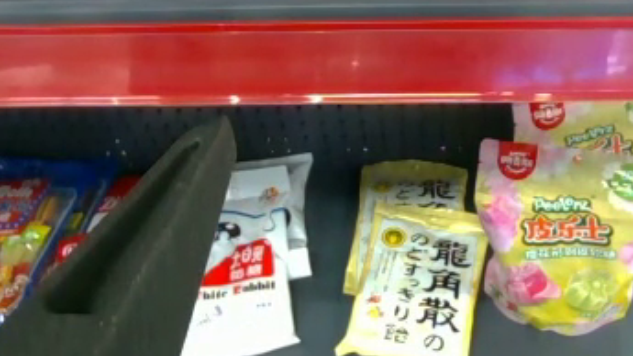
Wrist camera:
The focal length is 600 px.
Query: What margin of depth does pixel (22, 254) have over pixel (544, 210)?
Result: 8 in
Query: I need to know which is nearer the camera, pixel (534, 85) or pixel (527, 230).
Result: Pixel (534, 85)
Query: depth of pixel (413, 127)
Result: 30 in
